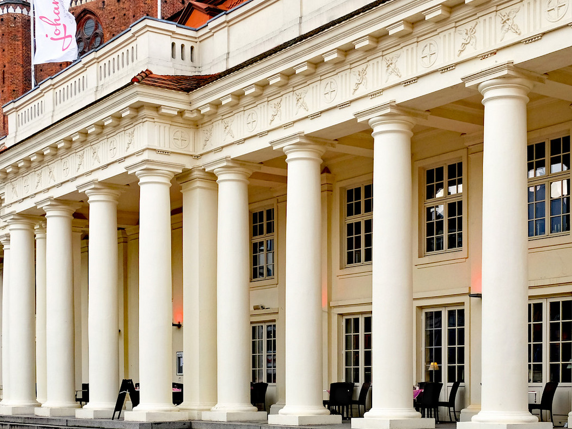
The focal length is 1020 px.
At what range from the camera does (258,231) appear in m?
25.1

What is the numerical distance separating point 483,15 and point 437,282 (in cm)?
680

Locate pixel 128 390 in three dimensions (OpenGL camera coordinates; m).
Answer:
(-3.36, -3.77, -22.09)

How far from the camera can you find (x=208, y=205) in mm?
20981

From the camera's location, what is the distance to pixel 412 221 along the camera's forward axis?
20133 millimetres

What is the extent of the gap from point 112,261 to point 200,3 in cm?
1181

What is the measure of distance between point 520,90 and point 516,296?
2793 mm

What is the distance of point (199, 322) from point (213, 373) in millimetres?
1078

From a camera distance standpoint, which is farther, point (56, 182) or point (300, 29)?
point (56, 182)

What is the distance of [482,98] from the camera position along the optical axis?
1491cm

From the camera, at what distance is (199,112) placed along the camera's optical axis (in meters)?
20.5

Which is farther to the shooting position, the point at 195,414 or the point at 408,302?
the point at 195,414

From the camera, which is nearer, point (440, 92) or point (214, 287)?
point (440, 92)

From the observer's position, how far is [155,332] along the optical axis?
20.7 metres

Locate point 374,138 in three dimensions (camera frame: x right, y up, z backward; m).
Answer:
(1.45, 1.25, -16.78)

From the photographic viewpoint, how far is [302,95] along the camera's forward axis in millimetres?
17689

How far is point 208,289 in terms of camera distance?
20620 mm

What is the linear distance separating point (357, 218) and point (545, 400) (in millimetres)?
7074

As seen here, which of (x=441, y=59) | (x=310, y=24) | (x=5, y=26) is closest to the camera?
(x=441, y=59)

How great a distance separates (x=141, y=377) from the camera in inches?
814

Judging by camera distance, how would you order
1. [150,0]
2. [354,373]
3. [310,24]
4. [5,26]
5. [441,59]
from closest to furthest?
[441,59]
[310,24]
[354,373]
[150,0]
[5,26]

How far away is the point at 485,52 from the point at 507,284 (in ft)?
10.4

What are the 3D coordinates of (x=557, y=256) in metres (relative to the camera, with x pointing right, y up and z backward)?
(4.47, -0.69, -16.63)
